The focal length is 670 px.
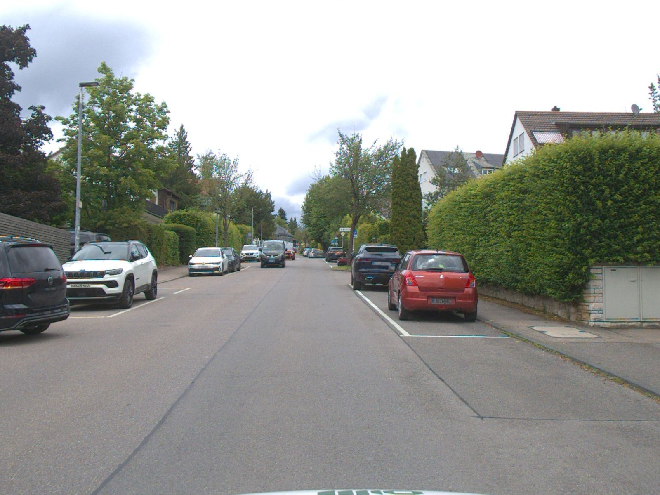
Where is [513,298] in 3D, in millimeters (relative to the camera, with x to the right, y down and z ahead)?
(5144, 1353, 18589)

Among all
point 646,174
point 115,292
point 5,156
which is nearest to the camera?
point 646,174

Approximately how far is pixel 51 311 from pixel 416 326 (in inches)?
262

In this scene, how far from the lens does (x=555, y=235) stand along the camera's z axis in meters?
14.0

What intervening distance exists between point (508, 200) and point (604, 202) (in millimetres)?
3366

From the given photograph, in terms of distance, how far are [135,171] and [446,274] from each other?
23.9 m

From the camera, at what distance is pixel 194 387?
292 inches

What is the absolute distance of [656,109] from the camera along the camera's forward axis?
65.6ft

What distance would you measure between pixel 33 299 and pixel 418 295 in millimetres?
7426

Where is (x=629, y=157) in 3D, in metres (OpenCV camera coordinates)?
(6.10, -1.75, 13.52)

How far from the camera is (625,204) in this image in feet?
44.0

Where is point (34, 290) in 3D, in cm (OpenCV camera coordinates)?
(-464, 64, 1052)

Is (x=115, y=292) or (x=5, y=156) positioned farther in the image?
(x=5, y=156)

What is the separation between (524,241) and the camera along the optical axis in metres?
16.0

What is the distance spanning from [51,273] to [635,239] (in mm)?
10960

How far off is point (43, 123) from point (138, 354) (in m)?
26.1

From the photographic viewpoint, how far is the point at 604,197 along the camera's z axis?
44.0ft

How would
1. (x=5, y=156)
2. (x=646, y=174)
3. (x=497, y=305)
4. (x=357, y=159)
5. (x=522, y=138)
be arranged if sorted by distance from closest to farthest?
(x=646, y=174), (x=497, y=305), (x=5, y=156), (x=357, y=159), (x=522, y=138)

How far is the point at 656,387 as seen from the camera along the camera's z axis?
7.29 meters

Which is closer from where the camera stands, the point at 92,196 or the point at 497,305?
the point at 497,305

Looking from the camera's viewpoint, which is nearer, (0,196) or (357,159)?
(0,196)

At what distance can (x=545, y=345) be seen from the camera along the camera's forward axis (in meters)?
10.5

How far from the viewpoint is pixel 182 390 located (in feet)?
23.5
